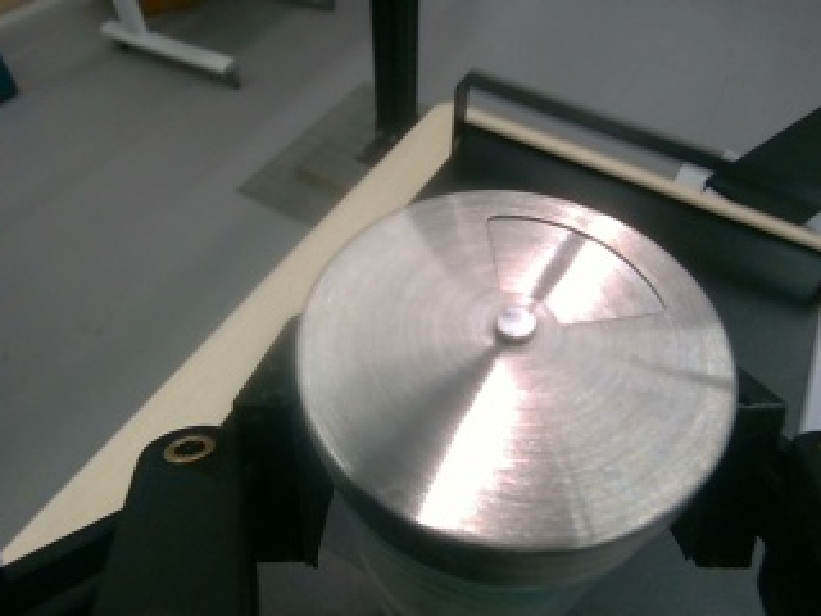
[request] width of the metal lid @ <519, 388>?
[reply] 5.7 centimeters
